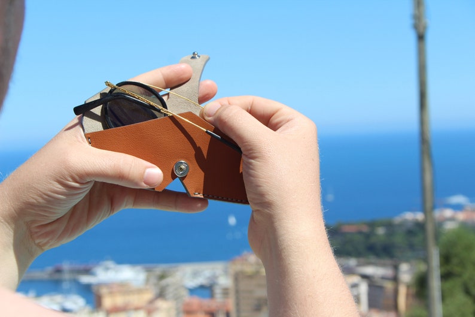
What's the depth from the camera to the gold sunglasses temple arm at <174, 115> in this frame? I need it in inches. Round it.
That's 24 inches.

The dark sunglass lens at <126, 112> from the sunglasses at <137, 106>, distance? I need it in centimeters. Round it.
My estimate is 1 centimeter.

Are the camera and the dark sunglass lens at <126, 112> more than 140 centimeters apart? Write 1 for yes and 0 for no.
0

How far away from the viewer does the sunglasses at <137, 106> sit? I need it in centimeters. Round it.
62 centimeters, roughly.

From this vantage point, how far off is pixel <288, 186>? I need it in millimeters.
Close to 541 millimeters.

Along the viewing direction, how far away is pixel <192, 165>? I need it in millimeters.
I'd estimate 618 millimeters.

